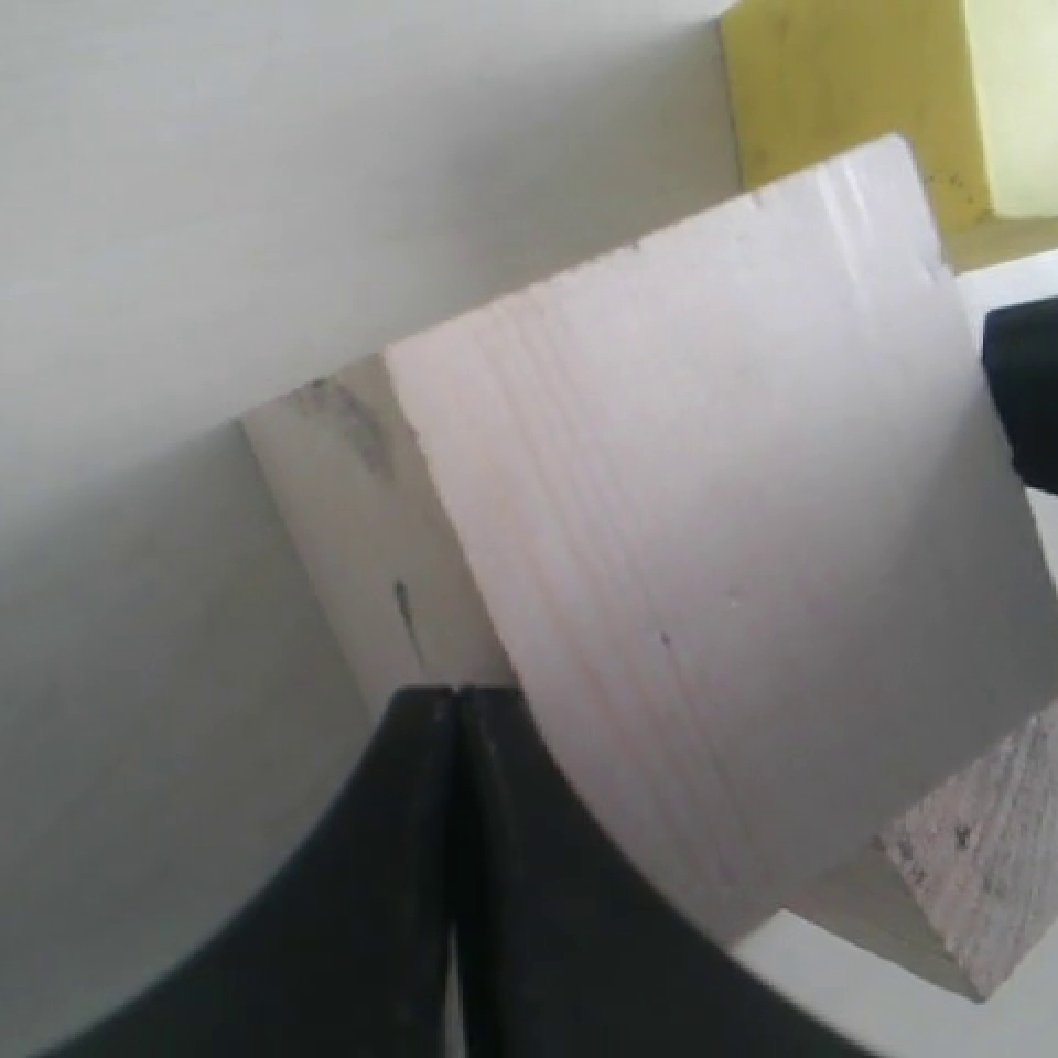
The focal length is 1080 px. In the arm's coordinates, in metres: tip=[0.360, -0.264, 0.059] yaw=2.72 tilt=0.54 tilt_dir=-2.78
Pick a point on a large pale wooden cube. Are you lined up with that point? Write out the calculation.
Large pale wooden cube: pixel (724, 532)
Spot straight below the gripper: (290, 666)
Offset right in the picture ≈ 0.032 m
Offset up in the picture ≈ 0.025 m
Picture right, in the arm's axes = (cos(yaw), sin(yaw)) = (cos(2.72), sin(2.72)) = (-0.912, 0.409)
Picture up, in the arm's axes = (-sin(yaw), cos(yaw)) = (-0.409, -0.912)
Move = offset right · picture right + offset up · picture up = 0.032 · (-0.912, 0.409) + 0.025 · (-0.409, -0.912) = (-0.039, -0.010) m
New position = tip + move = (0.360, -0.264) + (-0.039, -0.010) = (0.321, -0.274) m
Distance to move = √((-0.039)² + (-0.010)²) = 0.040 m
Lined up (within 0.02 m)? 0.040 ≥ 0.02, so no
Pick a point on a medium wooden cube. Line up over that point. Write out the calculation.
Medium wooden cube: pixel (990, 860)
Spot straight below the gripper: (290, 666)
Offset right in the picture ≈ 0.105 m
Offset up in the picture ≈ -0.031 m
Picture right, in the arm's axes = (cos(yaw), sin(yaw)) = (cos(2.72), sin(2.72)) = (-0.912, 0.409)
Picture up, in the arm's axes = (-sin(yaw), cos(yaw)) = (-0.409, -0.912)
Move = offset right · picture right + offset up · picture up = 0.105 · (-0.912, 0.409) + (-0.031) · (-0.409, -0.912) = (-0.083, 0.071) m
New position = tip + move = (0.360, -0.264) + (-0.083, 0.071) = (0.277, -0.193) m
Distance to move = √((-0.083)² + 0.071²) = 0.109 m
Lined up already (within 0.02 m)? 0.109 ≥ 0.02, so no
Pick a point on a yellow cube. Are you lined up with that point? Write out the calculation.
Yellow cube: pixel (935, 102)
Spot straight below the gripper: (290, 666)
Offset right in the picture ≈ 0.097 m
Offset up in the picture ≈ 0.096 m
Picture right, in the arm's axes = (cos(yaw), sin(yaw)) = (cos(2.72), sin(2.72)) = (-0.912, 0.409)
Picture up, in the arm's axes = (-sin(yaw), cos(yaw)) = (-0.409, -0.912)
Move = offset right · picture right + offset up · picture up = 0.097 · (-0.912, 0.409) + 0.096 · (-0.409, -0.912) = (-0.128, -0.048) m
New position = tip + move = (0.360, -0.264) + (-0.128, -0.048) = (0.232, -0.312) m
Distance to move = √((-0.128)² + (-0.048)²) = 0.137 m
Lined up (within 0.02 m)? 0.137 ≥ 0.02, so no
